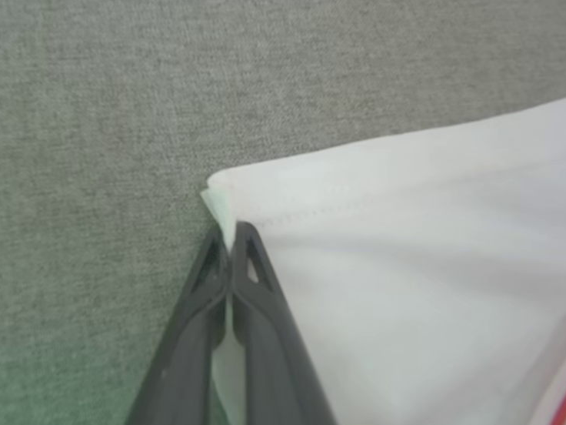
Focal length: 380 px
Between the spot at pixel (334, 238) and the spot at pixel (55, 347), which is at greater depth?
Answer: The spot at pixel (334, 238)
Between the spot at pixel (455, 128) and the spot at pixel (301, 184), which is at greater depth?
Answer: The spot at pixel (455, 128)
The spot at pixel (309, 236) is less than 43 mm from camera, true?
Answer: No
